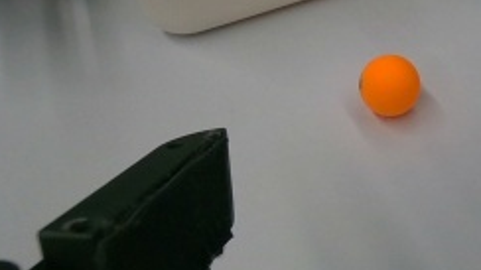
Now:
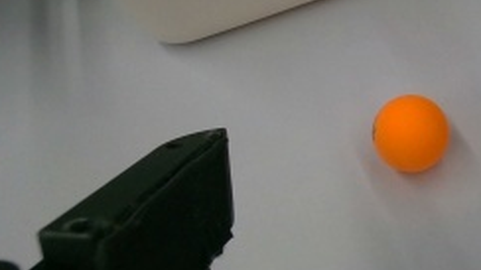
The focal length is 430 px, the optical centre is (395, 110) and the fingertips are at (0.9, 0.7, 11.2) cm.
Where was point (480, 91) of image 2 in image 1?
[442, 63]
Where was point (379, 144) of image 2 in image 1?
[365, 93]
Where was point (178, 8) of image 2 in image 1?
out of view
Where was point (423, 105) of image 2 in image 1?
[400, 61]
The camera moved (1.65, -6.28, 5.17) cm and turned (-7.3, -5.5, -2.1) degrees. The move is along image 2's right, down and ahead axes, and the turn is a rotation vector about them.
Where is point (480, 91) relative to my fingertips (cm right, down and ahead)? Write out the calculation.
Match in image 1: (442, 63)
Lens distortion: small
Without the rotation = (442, 63) rotated by (7.3, 5.5, 2.1) degrees = (489, 8)
Disparity in y = 8 - 91 = -83 px
Pixels from centre = 8 - 110 = -102 px
Depth = (focal length · move down - pixels from centre · move ahead) / disparity = (430 · (-6.28) - (-102) · 5.17) / (-83) = (-2700.4 - (-527.34)) / (-83) = -2173.06 / (-83) = 26.2 cm
Right of the camera = (x - centre x) · depth / focal length = (480 - 395) · 26.2 / 430 = 5.2 cm
Down from the camera = (y - centre y) · depth / focal length = (91 - 110) · 26.2 / 430 = -1.2 cm
From the fingertips = (right, down, depth) - fingertips = (5.2, -1.2, 26.2) - (0.9, 0.7, 11.2) = (4.3, -1.9, 15.0) cm
Would closing now pinch that exact spot? no
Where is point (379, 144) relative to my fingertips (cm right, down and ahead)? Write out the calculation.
Match in image 1: (365, 93)
Lens distortion: small
Without the rotation = (365, 93) rotated by (7.3, 5.5, 2.1) degrees = (408, 37)
Disparity in y = 37 - 144 = -107 px
Pixels from centre = 37 - 110 = -73 px
Depth = (focal length · move down - pixels from centre · move ahead) / disparity = (430 · (-6.28) - (-73) · 5.17) / (-107) = (-2700.4 - (-377.41)) / (-107) = -2322.99 / (-107) = 21.7 cm
Right of the camera = (x - centre x) · depth / focal length = (379 - 395) · 21.7 / 430 = -0.8 cm
Down from the camera = (y - centre y) · depth / focal length = (144 - 110) · 21.7 / 430 = 1.7 cm
From the fingertips = (right, down, depth) - fingertips = (-0.8, 1.7, 21.7) - (0.9, 0.7, 11.2) = (-1.7, 1.0, 10.5) cm
Would closing now pinch that exact spot? no
